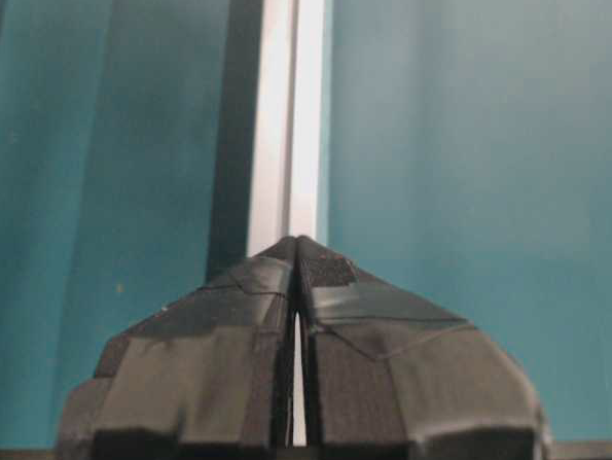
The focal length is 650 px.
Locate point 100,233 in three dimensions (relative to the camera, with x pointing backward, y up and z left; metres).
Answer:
(-0.323, -0.002, 0.102)

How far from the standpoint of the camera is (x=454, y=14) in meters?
0.38

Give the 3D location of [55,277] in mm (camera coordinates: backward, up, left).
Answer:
(-314, -23, 121)

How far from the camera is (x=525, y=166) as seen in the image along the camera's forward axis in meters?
0.35

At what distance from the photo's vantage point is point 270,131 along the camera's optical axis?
1.106 ft

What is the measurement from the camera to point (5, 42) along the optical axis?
0.35m

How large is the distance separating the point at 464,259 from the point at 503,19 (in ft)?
0.49

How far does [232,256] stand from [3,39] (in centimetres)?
17.9

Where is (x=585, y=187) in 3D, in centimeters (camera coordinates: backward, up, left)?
(-34.6, 2.2, -14.8)

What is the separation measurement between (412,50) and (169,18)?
138mm

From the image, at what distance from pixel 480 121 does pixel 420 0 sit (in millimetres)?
83

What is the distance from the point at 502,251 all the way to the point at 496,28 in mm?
134

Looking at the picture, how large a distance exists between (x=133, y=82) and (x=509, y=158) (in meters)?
0.21

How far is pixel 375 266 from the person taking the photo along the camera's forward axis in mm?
325

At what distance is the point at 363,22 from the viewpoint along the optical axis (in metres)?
0.37

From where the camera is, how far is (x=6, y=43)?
354mm

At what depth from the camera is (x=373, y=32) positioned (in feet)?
1.21

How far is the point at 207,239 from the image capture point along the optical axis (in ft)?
1.07
